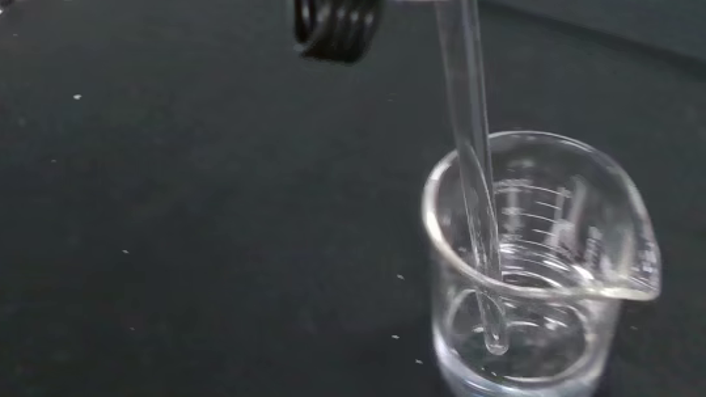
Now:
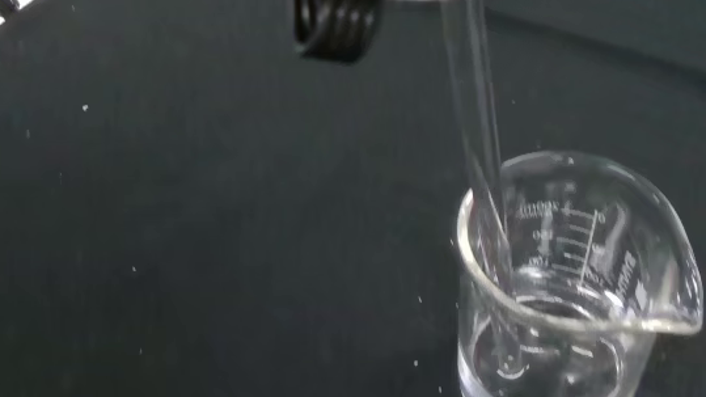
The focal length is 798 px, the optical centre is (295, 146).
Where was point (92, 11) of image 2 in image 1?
[84, 3]
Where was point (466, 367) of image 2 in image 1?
[441, 339]
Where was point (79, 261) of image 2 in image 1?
[71, 245]
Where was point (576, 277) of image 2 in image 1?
[547, 251]
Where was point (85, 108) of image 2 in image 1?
[77, 97]
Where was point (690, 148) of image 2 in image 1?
[665, 127]
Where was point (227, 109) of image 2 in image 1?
[215, 96]
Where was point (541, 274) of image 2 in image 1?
[512, 250]
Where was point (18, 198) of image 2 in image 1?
[13, 185]
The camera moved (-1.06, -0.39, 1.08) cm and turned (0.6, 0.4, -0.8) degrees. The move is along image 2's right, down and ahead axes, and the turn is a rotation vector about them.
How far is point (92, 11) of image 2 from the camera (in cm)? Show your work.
Match in image 1: (84, 3)
Lens distortion: small
Corrected for the turn = (84, 3) rotated by (-0.6, -0.4, 0.8) degrees = (80, 8)
Disparity in x = 80 - 92 = -12 px
Pixels from centre = 80 - 295 = -215 px
Depth = (focal length * move right - pixels from centre * move ahead) / disparity = (798 * (-1.06) - (-215) * 1.08) / (-12) = (-845.88 - (-232.2)) / (-12) = -613.68 / (-12) = 51.1 cm
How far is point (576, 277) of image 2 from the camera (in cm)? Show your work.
Match in image 1: (547, 251)
Lens distortion: small
Corrected for the turn = (547, 251) rotated by (-0.6, -0.4, 0.8) degrees = (540, 263)
Disparity in x = 540 - 576 = -36 px
Pixels from centre = 540 - 295 = 245 px
Depth = (focal length * move right - pixels from centre * move ahead) / disparity = (798 * (-1.06) - 245 * 1.08) / (-36) = (-845.88 - 264.6) / (-36) = -1110.48 / (-36) = 30.8 cm
